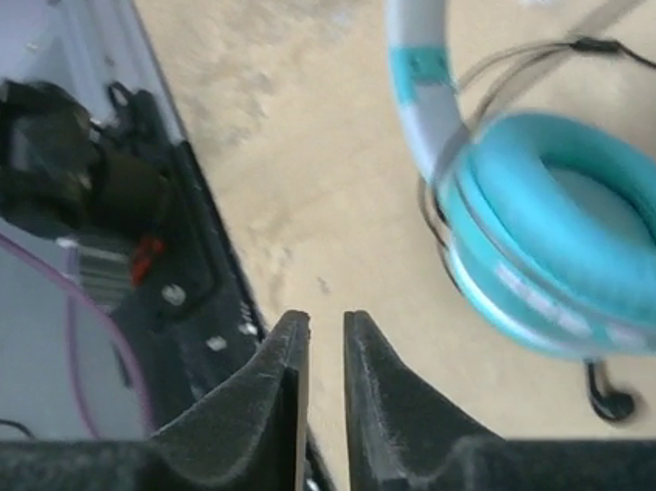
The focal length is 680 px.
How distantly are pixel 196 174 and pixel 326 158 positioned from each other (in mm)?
122

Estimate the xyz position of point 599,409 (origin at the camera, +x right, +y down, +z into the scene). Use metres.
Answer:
(0.125, 0.076, 0.308)

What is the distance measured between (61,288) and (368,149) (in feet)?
1.031

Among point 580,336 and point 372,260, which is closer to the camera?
point 580,336

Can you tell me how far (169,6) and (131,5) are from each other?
0.189 feet

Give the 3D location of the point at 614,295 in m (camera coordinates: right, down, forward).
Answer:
(0.076, 0.013, 0.177)

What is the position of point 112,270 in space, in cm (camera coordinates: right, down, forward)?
(-17.3, 2.0, 53.9)

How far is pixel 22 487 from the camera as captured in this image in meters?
0.033

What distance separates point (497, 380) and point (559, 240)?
0.591ft

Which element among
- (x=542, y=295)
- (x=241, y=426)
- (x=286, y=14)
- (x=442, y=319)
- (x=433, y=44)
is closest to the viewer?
(x=241, y=426)

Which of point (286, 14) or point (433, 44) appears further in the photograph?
point (286, 14)

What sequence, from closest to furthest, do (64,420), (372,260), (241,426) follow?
(241,426), (372,260), (64,420)

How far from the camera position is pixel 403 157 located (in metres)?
0.403

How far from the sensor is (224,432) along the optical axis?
80 millimetres

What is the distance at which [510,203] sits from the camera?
188mm

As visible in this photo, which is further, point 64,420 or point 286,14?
point 64,420

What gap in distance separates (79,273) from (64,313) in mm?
39

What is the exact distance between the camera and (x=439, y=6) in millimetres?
254

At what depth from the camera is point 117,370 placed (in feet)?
1.690

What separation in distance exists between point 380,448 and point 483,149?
0.145 metres

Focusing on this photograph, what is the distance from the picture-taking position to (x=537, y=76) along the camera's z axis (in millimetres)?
360

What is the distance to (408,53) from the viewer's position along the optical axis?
0.251 metres

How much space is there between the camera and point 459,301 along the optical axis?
1.195ft
